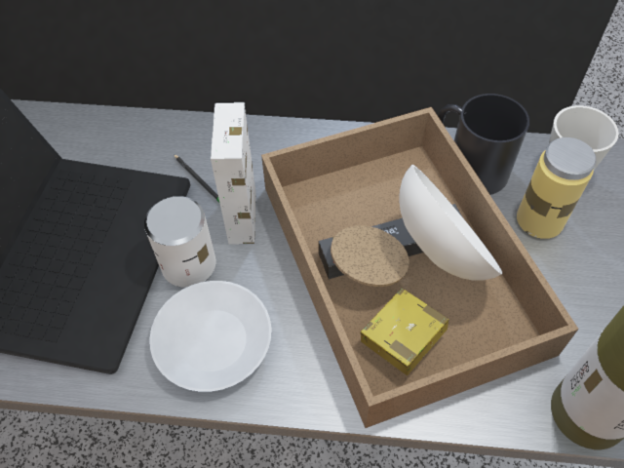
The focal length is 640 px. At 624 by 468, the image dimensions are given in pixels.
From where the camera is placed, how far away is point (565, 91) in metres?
1.297

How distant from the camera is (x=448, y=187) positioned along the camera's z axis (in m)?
0.945

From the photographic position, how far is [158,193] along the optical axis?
36.76 inches

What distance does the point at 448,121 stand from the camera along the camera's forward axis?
1.398 m

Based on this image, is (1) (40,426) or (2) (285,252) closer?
(2) (285,252)

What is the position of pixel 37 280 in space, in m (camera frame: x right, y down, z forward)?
(-0.363, 0.061, 0.852)

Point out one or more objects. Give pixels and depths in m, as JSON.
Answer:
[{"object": "plate", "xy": [210, 335], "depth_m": 0.814}, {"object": "jar", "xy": [556, 187], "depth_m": 0.803}, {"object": "coaster", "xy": [370, 255], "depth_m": 0.818}, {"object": "can", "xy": [180, 241], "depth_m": 0.770}]

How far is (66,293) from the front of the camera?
2.756 feet

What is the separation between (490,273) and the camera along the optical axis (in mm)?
739

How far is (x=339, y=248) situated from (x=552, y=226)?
0.962 ft

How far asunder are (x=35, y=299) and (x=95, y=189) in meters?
0.186

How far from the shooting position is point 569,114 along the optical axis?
89.4cm

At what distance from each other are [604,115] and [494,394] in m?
0.411

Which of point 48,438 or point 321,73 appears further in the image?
point 48,438

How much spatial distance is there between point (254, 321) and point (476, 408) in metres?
0.288

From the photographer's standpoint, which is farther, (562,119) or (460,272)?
(562,119)

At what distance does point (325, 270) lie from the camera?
2.839 feet

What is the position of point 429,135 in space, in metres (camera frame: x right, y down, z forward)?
(0.174, -0.147, 0.953)
